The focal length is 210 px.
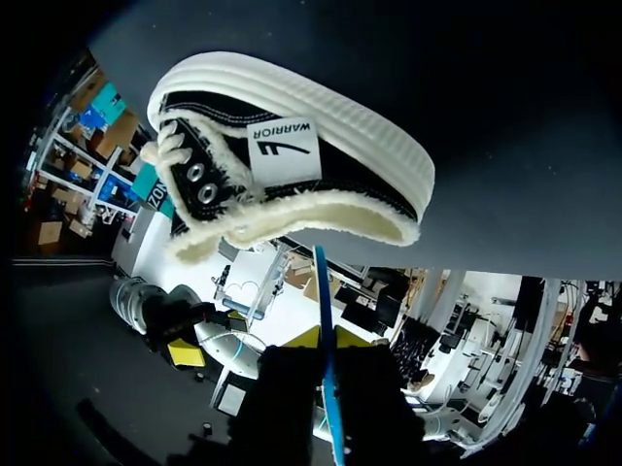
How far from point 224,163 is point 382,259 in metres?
0.362

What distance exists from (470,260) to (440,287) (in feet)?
5.273

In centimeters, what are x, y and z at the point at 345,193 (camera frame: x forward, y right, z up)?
(9.6, 1.0, 2.6)

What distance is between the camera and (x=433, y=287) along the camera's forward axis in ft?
5.182

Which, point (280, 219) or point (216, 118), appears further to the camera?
point (280, 219)

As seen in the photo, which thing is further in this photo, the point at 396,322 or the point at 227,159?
the point at 396,322

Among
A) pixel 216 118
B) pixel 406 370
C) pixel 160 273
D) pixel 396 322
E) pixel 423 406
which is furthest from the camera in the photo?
pixel 423 406

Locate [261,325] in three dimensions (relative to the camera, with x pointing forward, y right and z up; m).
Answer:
(3.136, -1.046, -1.308)

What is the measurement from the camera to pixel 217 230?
0.085 metres

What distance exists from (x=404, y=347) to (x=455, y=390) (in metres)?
4.177

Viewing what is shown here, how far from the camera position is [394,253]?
327 mm

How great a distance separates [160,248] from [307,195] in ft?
13.351

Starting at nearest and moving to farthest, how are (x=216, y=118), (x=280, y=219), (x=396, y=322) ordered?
(x=216, y=118)
(x=280, y=219)
(x=396, y=322)

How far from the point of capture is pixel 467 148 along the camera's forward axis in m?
0.081

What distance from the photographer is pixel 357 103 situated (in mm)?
94

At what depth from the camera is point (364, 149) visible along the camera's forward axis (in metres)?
0.095

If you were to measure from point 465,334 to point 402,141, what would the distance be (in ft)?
15.027

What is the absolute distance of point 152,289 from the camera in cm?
25.9

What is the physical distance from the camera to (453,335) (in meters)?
3.076

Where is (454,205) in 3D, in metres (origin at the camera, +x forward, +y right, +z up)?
(0.133, 0.101, 0.033)

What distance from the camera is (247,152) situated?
0.092 metres

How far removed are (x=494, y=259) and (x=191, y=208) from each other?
0.849ft

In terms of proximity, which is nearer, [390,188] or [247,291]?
[390,188]
